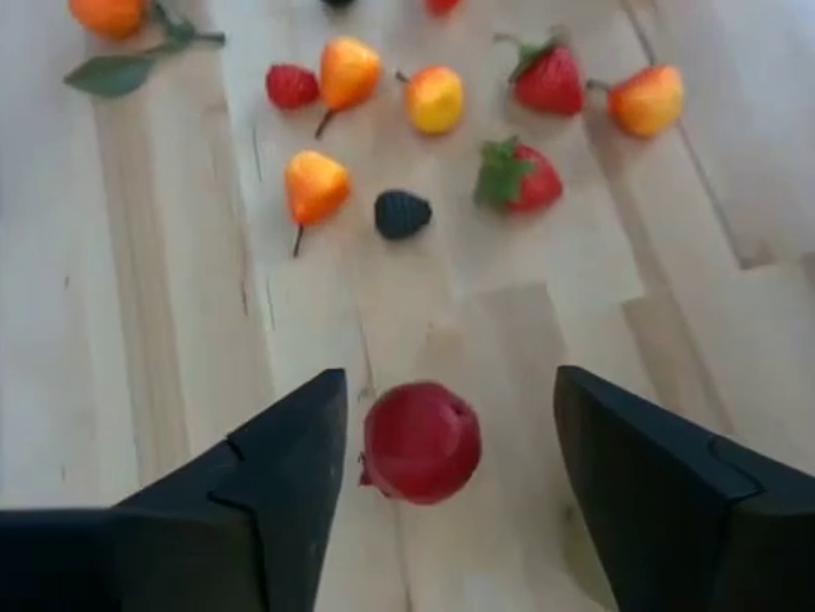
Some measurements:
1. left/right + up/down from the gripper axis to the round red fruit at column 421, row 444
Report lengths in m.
left 0.007 meters, down 0.064 meters
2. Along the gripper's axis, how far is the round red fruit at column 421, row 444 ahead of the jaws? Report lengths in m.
0.076 meters
